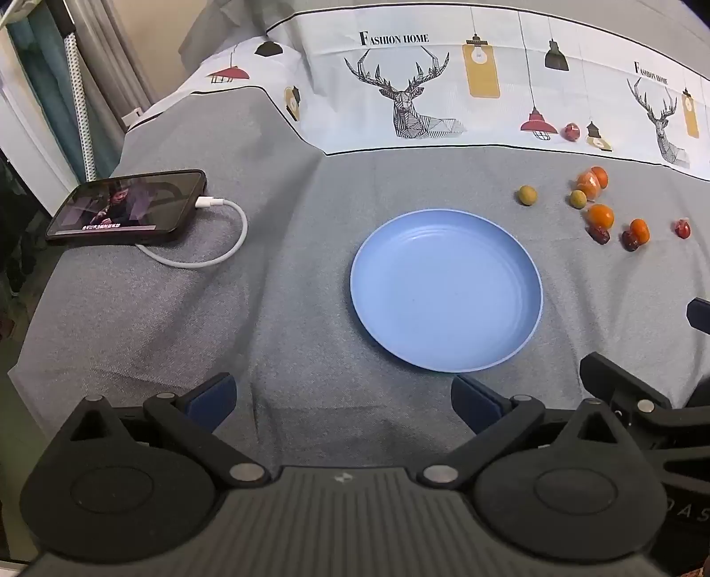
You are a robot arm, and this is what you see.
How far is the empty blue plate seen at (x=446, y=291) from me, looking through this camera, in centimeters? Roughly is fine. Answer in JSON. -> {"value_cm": 33}
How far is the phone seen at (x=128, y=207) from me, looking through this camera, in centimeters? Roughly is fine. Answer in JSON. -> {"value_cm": 22}
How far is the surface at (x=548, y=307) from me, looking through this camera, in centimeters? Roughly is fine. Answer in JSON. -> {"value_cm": 31}
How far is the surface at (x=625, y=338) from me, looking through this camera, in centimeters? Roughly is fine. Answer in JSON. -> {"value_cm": 26}
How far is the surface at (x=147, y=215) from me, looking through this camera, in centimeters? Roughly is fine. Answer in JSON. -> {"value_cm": 22}
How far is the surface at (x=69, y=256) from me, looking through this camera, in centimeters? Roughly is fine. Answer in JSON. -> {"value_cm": 21}
